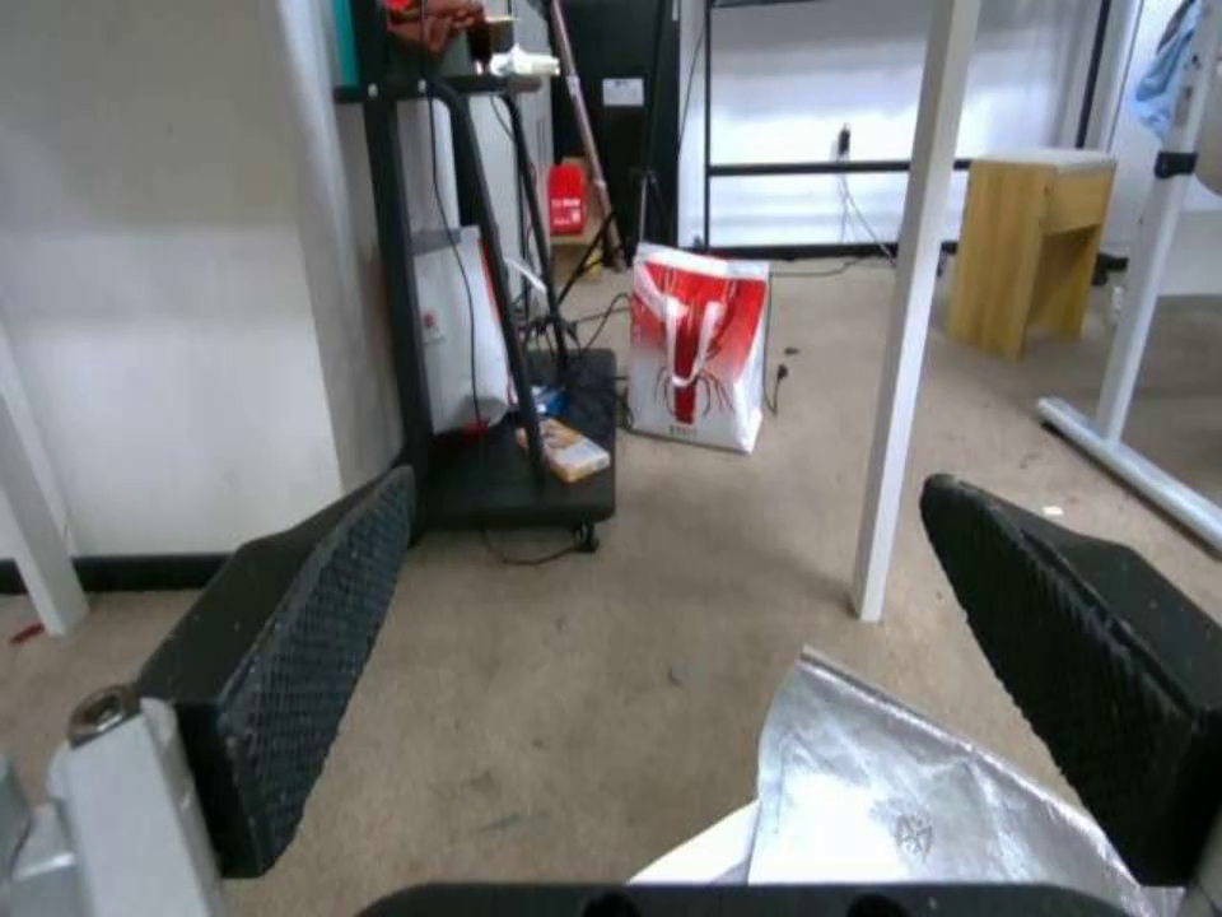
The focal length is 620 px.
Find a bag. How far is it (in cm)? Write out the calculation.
Location: (698, 303)
Edges: (632, 345), (764, 352)
Span in pixels = √((764 - 632)² + (352 - 345)²) = 132 px
True span ≈ 27.4 cm
Distance = focal length × true span / span in pixels = 620 × 27.4 / 132 = 128.7 cm
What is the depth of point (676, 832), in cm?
63.5
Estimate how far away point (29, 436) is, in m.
0.875
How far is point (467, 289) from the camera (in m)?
1.063
